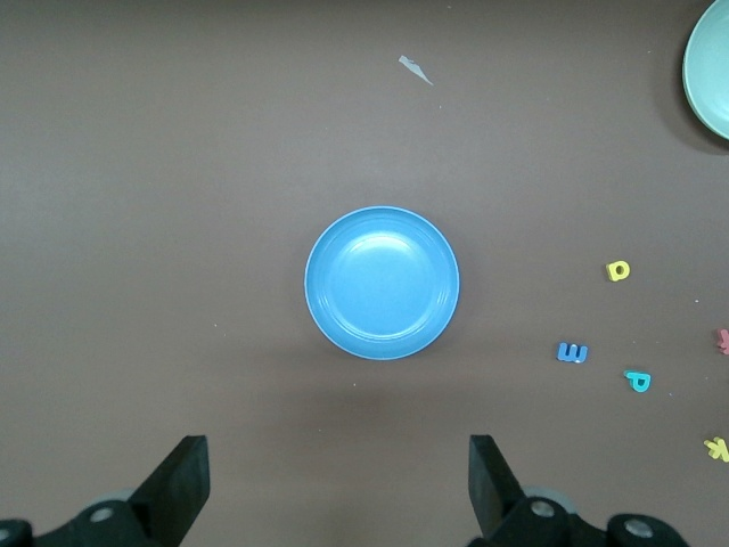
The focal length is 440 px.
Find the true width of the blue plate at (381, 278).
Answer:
0.20 m
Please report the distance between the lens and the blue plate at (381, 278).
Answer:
0.58 m
